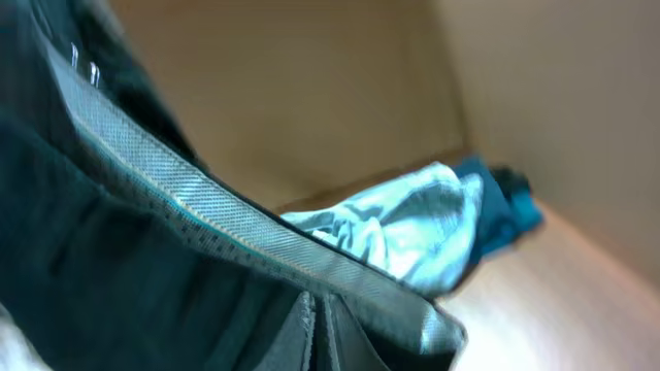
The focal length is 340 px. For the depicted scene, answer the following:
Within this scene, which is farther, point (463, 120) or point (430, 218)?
point (463, 120)

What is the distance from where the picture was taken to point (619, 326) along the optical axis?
0.384 metres

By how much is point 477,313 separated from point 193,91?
80.8cm

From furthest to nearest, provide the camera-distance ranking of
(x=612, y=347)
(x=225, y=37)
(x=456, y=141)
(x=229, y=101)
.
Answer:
(x=456, y=141) → (x=229, y=101) → (x=225, y=37) → (x=612, y=347)

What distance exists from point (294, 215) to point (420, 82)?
0.493 m

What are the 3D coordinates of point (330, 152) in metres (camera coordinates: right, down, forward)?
(0.011, -0.095, 0.980)

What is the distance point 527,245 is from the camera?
0.543 meters

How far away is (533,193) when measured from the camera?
640mm

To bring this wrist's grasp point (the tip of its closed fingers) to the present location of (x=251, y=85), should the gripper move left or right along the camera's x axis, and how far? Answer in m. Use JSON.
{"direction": "left", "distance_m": 0.197}

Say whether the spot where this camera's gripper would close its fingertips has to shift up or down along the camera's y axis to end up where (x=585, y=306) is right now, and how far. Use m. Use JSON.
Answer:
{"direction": "down", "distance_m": 0.119}

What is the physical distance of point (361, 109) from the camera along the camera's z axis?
0.933m

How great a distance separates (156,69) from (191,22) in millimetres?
150

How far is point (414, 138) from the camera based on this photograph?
977mm

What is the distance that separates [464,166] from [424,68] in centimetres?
32.5

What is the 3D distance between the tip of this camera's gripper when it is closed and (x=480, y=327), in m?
0.438

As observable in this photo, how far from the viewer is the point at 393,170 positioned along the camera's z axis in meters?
1.009

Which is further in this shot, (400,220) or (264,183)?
(264,183)

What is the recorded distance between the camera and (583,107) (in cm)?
40.8

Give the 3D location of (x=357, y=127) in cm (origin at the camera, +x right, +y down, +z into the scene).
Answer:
(8.7, -16.4, 95.5)

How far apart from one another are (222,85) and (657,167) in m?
0.838

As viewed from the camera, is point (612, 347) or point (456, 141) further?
point (456, 141)

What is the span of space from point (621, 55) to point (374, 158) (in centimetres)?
69.1

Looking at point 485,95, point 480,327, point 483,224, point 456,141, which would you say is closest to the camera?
point 480,327

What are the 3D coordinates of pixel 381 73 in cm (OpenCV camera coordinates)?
(14.5, -29.7, 89.4)

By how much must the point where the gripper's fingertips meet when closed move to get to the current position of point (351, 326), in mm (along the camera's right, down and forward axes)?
(5, -5, -24)

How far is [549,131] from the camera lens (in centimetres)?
50.7

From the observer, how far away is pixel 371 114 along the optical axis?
3.087ft
